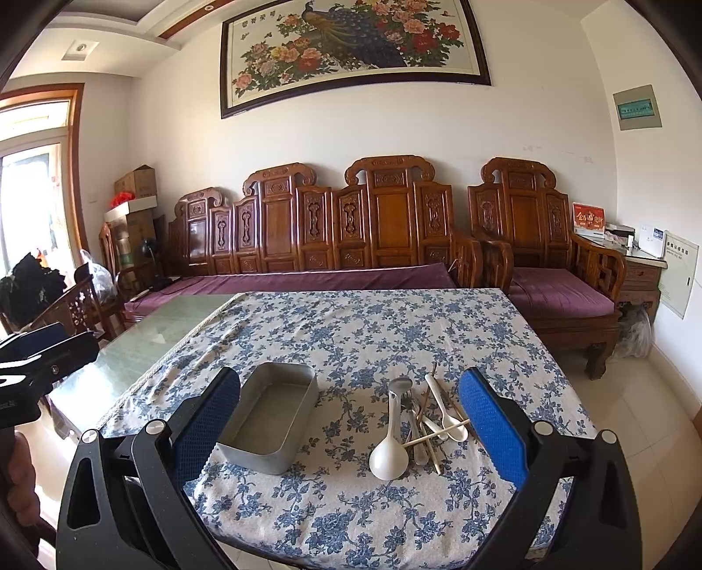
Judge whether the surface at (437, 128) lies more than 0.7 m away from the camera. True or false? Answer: true
